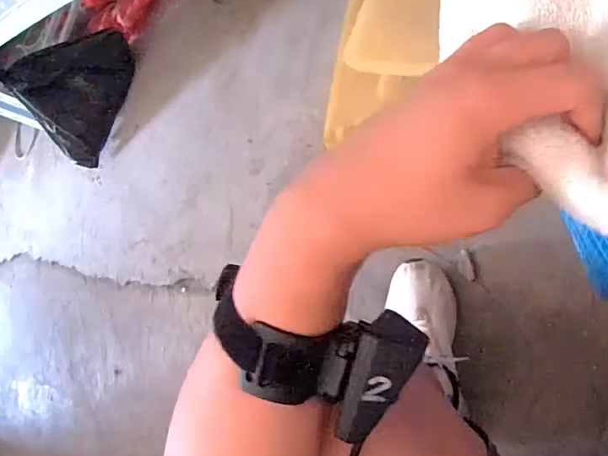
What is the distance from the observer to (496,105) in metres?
0.194

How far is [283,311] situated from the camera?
0.231 meters

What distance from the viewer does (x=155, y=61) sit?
1.178 m

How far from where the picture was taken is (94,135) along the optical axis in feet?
3.912

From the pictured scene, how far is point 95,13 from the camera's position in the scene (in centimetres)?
119.5
